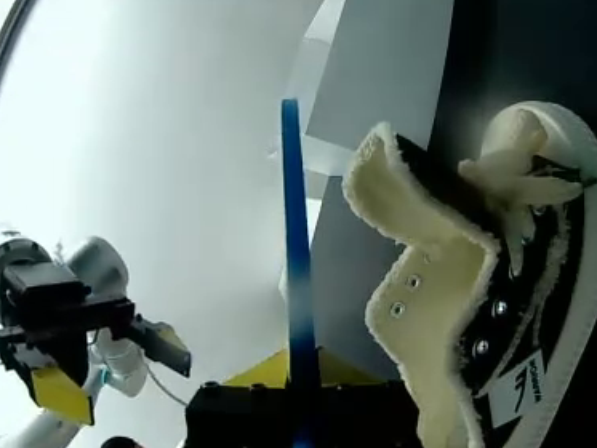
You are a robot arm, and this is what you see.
* **depth to point (208, 210) (centimeters):** 150
* **how much farther point (356, 362) is than point (541, 354) (centimeters):** 28
* **point (228, 372) z distance from camera (centimeters):** 157
* **distance between point (356, 362) and point (186, 392) (centimeters):** 150
* **point (186, 392) or point (376, 88) farther away:** point (186, 392)
